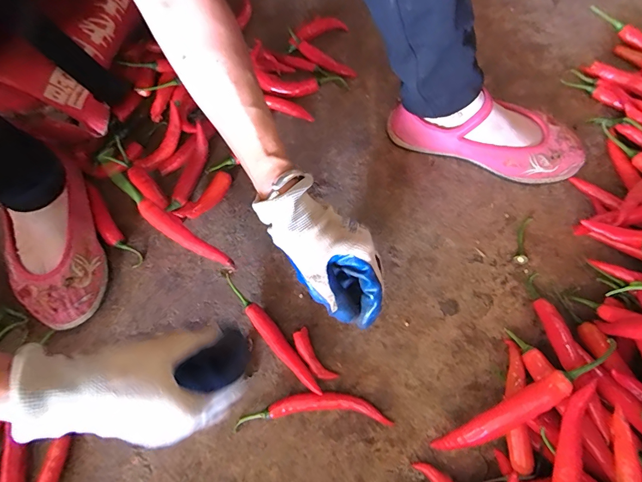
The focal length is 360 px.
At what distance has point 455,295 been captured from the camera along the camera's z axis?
15.59 inches

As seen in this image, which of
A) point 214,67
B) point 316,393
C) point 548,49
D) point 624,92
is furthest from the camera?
point 548,49

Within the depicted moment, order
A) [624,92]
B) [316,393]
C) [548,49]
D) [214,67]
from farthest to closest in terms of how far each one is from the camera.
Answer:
[548,49] > [624,92] > [316,393] > [214,67]

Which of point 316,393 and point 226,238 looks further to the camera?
point 226,238

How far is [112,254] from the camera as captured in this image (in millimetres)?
459

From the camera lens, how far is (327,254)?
31.5 centimetres

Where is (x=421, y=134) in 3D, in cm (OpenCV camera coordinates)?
(11.9, -12.4, 41.6)

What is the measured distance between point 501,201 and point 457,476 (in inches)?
11.79

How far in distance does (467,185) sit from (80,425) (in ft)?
1.41

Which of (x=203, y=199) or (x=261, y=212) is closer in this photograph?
(x=261, y=212)

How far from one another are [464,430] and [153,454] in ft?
1.00

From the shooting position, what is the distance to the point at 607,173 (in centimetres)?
40.9

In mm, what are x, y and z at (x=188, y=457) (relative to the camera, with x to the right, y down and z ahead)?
(-129, 214, 375)

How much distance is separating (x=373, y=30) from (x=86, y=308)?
515mm

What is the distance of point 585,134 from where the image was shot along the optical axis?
0.42 m

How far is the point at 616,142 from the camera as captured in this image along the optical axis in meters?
0.40

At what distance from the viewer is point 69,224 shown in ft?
1.41

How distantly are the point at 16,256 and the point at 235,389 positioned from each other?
30.7cm

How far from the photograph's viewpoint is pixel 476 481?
1.087ft

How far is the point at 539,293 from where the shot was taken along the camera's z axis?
38.0 centimetres

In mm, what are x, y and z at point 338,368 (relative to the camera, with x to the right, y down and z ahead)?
(20, 136, 386)

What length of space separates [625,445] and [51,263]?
1.811 ft

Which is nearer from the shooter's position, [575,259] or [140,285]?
[575,259]
